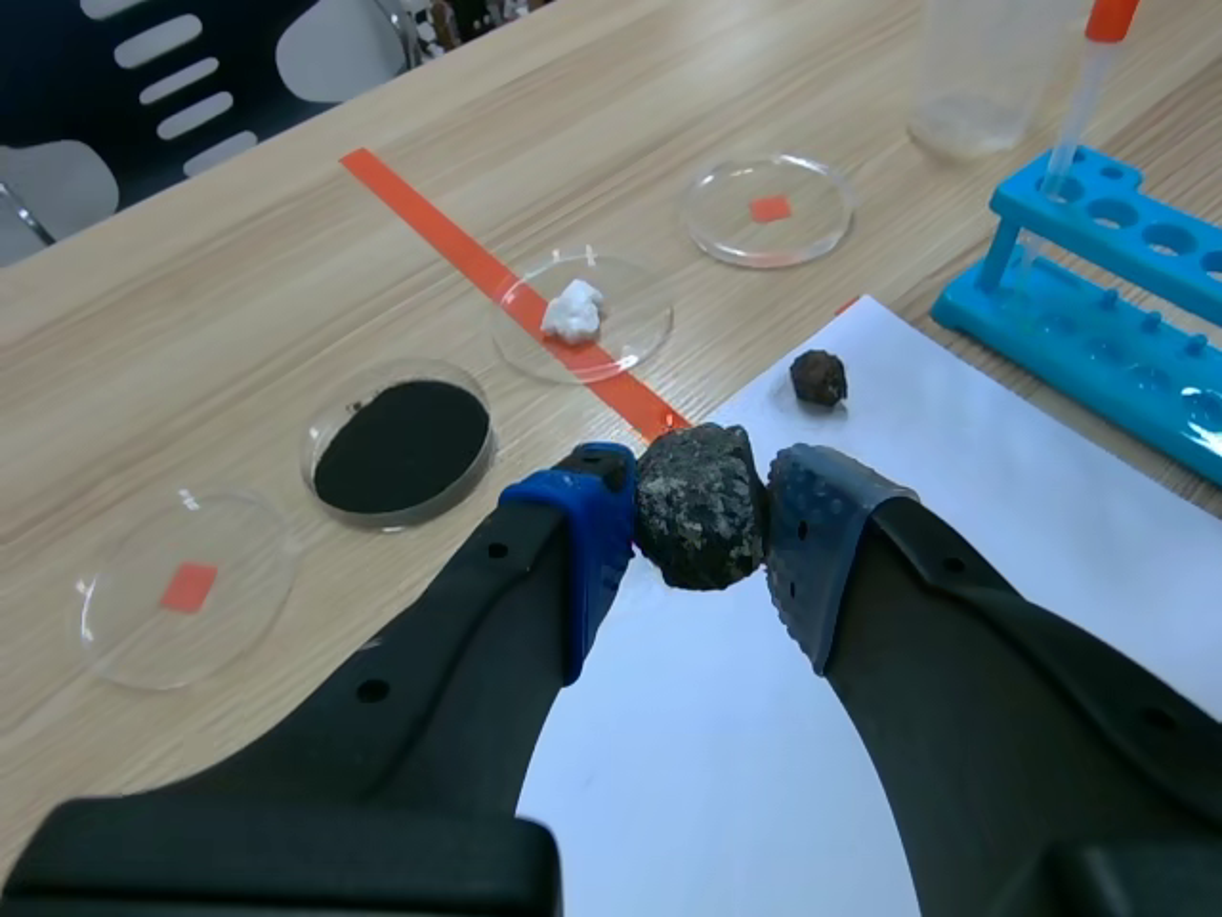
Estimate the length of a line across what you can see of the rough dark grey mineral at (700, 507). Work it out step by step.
True span ≈ 3.0 cm
Endpoints: (700, 426), (700, 589)
Span in pixels = 589 - 426 = 163 px
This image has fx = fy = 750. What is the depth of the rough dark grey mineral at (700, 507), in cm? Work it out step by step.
Depth = focal length × true span / span in pixels = 750 × 3.0 / 163 = 13.8 cm
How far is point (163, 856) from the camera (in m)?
0.048
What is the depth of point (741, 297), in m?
0.373
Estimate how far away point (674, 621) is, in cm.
28.0
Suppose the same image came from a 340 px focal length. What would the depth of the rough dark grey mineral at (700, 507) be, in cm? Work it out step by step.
Depth = focal length × true span / span in pixels = 340 × 3.0 / 163 = 6.3 cm
